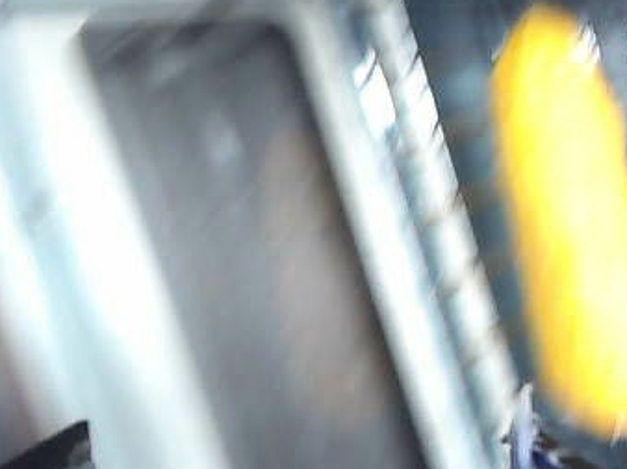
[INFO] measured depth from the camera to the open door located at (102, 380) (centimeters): 26
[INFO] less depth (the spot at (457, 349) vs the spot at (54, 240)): spot at (54, 240)
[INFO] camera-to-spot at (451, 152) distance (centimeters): 31
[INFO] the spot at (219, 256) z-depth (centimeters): 30
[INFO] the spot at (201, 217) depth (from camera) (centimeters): 30
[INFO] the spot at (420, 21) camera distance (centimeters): 33
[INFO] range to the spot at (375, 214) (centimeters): 33
